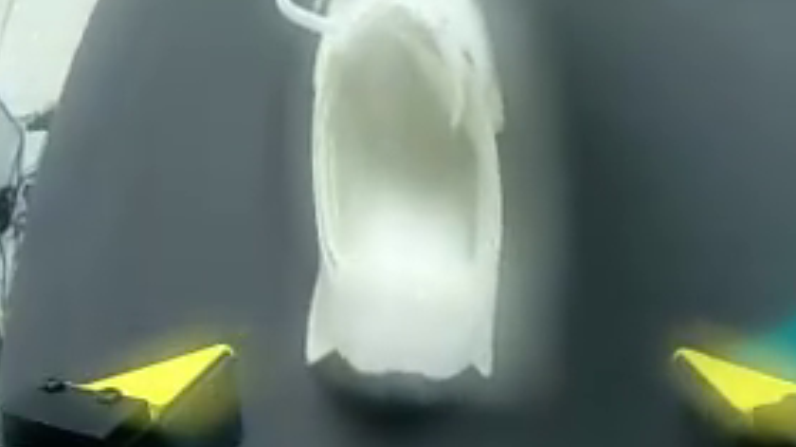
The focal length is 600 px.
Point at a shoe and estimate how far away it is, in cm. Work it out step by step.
Pixel: (402, 149)
Edge pixels: (310, 169), (497, 154)
Span in pixels = sqrt((497 - 310)^2 + (169 - 154)^2) = 188 px
Physical span ≈ 8.0 cm
Depth = focal length * physical span / span in pixels = 600 * 8.0 / 188 = 25.5 cm
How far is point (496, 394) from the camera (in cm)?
28.4
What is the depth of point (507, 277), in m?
0.319
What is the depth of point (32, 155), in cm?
98.7
